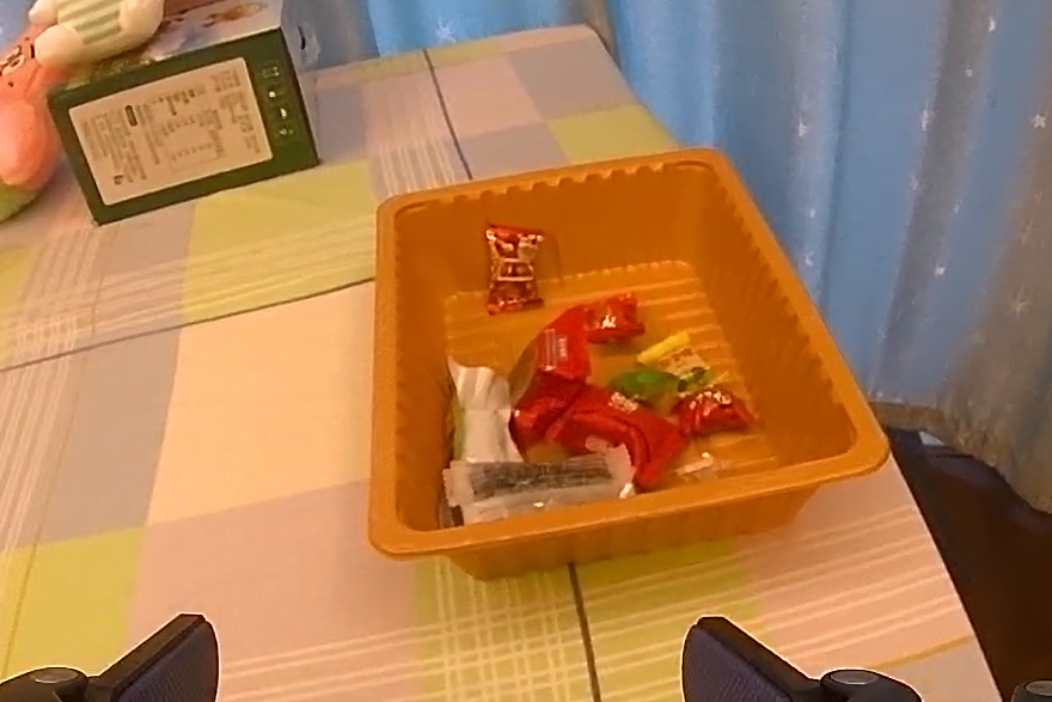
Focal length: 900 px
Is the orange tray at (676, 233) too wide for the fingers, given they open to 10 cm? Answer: yep
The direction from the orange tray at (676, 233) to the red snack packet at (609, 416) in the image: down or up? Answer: down
